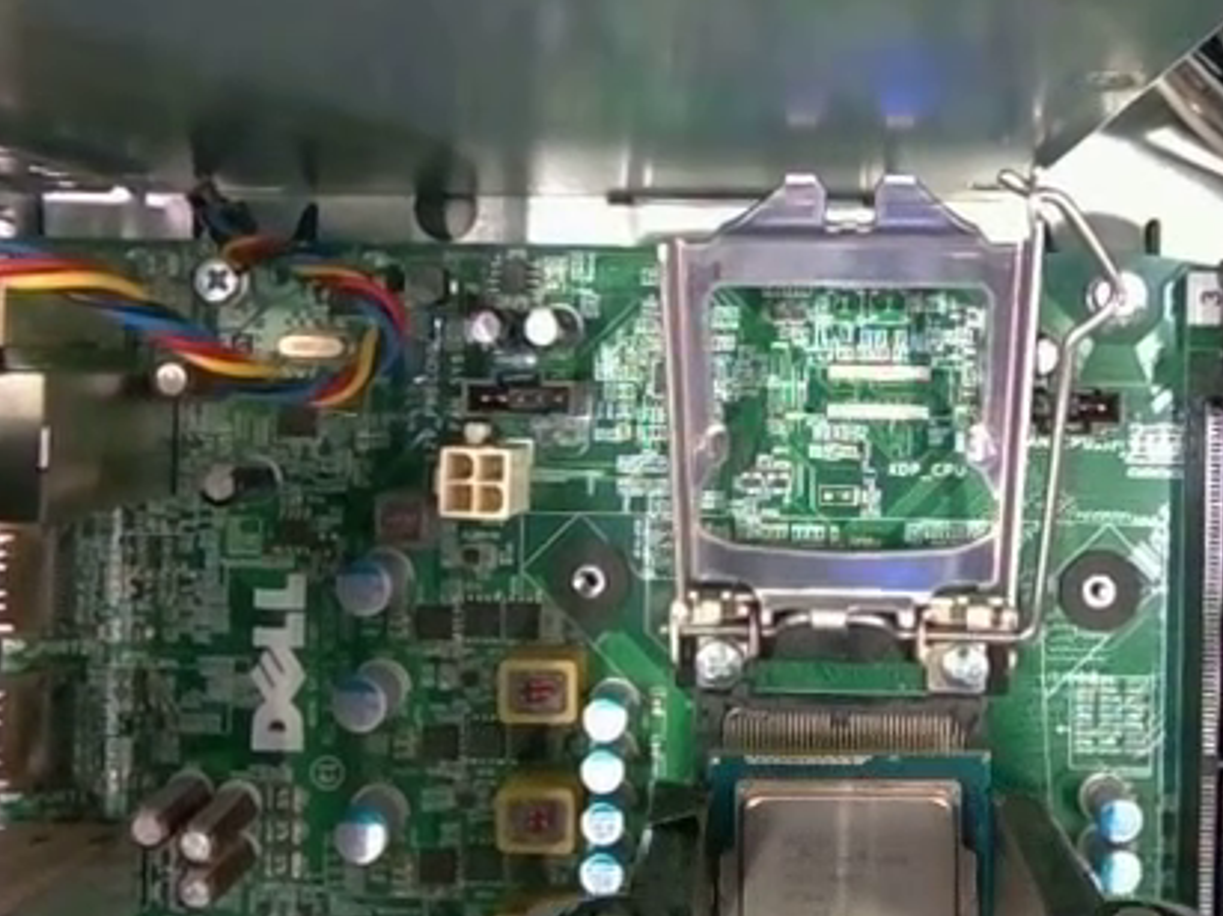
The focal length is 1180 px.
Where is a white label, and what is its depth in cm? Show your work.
Pixel: (281, 673)
Opposite edges: (278, 587), (278, 750)
Size in pixels = 750 - 587 = 163 px
True size ≈ 2.5 cm
Depth = focal length * true size / size in pixels = 1180 * 2.5 / 163 = 18.1 cm
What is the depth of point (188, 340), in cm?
11.0
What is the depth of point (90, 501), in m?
0.155
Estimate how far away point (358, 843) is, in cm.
16.7
